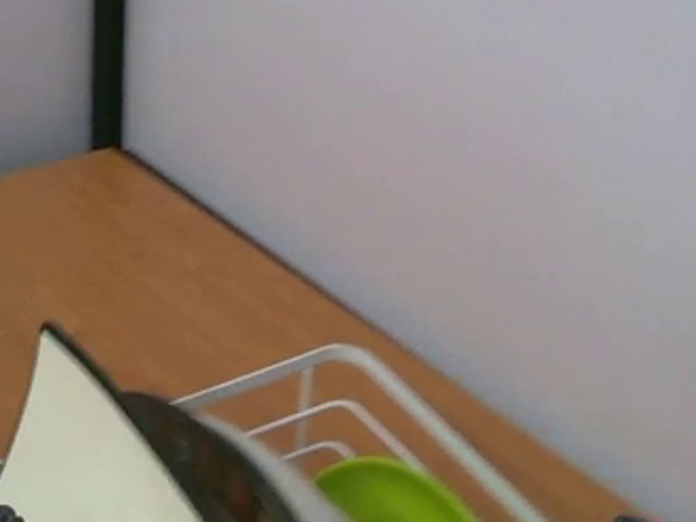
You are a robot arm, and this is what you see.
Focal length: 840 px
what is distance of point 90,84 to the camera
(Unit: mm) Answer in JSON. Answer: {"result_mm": 914}
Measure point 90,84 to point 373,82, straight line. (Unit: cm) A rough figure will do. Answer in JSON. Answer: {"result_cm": 41}
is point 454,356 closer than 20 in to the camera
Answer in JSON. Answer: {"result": false}
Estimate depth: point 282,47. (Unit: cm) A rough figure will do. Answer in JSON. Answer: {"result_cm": 72}
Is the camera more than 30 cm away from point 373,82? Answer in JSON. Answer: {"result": true}
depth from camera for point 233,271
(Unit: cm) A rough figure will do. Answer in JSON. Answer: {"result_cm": 75}
